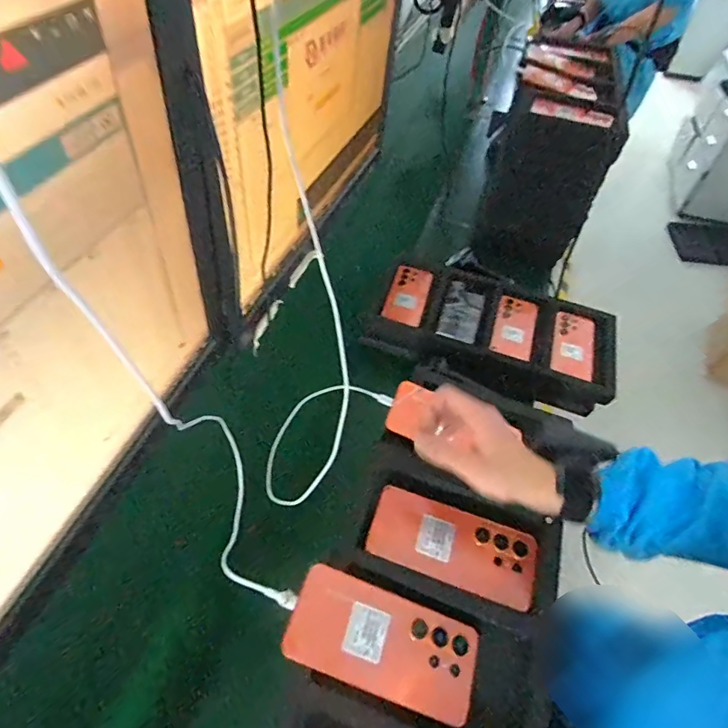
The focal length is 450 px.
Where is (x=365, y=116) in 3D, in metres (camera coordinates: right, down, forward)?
(0.002, -0.283, 0.509)

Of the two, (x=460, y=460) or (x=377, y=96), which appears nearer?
(x=460, y=460)

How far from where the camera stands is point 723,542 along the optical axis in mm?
363

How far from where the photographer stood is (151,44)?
0.636 feet

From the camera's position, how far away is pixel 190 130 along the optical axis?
240 mm

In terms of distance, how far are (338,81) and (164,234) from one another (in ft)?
0.820

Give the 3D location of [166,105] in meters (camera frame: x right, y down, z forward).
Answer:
(-0.097, -0.127, 0.219)

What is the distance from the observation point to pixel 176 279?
296mm

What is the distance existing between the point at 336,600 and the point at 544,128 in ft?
3.660

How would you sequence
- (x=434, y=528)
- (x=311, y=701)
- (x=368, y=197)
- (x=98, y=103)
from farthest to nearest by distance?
(x=368, y=197)
(x=434, y=528)
(x=311, y=701)
(x=98, y=103)

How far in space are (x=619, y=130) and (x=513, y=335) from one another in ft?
1.672

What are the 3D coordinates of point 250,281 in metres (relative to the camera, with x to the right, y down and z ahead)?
(-0.099, -0.072, 0.393)

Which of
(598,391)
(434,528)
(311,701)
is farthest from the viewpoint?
(598,391)

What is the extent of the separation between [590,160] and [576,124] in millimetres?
93

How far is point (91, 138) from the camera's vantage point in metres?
0.186

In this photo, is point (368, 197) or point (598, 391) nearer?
point (598, 391)

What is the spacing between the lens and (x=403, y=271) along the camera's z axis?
1.007 metres

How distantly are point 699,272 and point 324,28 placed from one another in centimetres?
230.8

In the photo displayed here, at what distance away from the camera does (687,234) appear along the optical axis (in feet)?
7.145

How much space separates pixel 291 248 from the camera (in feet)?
1.481

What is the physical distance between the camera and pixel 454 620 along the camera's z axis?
1.440 ft

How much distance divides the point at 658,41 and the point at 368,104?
79.00 inches

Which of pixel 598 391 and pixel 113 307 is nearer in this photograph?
pixel 113 307
